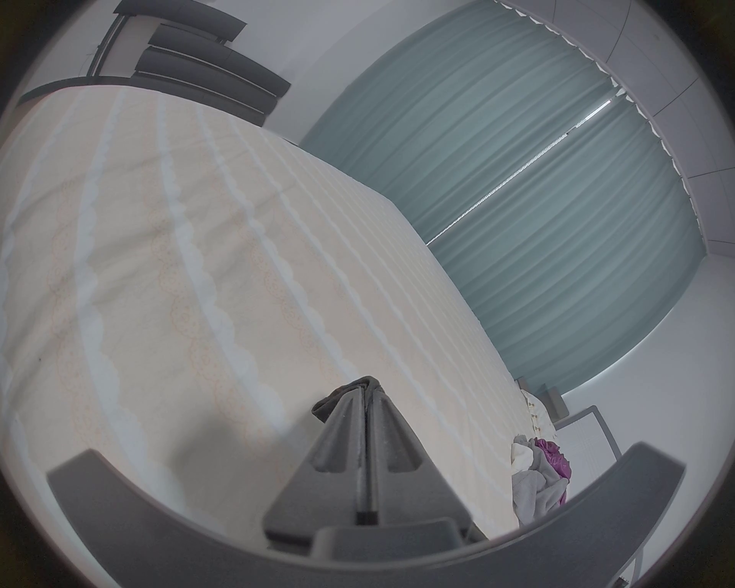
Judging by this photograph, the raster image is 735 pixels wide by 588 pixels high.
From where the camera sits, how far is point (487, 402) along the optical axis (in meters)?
0.40

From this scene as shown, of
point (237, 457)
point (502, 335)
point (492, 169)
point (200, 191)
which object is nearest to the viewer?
point (237, 457)

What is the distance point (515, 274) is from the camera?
1176 millimetres

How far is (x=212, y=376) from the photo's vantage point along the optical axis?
0.09 m

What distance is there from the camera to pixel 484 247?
123.3 cm

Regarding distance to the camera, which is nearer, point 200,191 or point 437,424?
point 200,191

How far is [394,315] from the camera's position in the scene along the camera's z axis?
0.963 feet

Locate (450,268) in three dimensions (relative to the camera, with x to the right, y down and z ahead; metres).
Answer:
(0.606, -0.188, 1.367)

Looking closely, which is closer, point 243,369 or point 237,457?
point 237,457

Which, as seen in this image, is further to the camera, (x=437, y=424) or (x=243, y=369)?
(x=437, y=424)

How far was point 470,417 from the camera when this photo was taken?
29.1 centimetres

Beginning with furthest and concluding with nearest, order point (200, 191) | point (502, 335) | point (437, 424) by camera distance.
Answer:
point (502, 335) → point (437, 424) → point (200, 191)

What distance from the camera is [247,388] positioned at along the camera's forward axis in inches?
4.01

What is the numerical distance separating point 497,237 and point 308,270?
1.41 meters

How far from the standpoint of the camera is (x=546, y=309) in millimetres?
1107

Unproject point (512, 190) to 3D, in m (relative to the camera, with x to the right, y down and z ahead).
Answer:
(0.984, -0.700, 1.057)

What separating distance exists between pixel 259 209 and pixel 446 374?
1.199ft

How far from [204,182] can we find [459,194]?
1466mm

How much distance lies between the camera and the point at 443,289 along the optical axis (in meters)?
0.74

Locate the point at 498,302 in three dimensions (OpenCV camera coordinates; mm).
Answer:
(939, 60, 1263)

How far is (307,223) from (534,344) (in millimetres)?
1692

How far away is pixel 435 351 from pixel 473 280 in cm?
118.8

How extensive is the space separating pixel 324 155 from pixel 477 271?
5.446ft
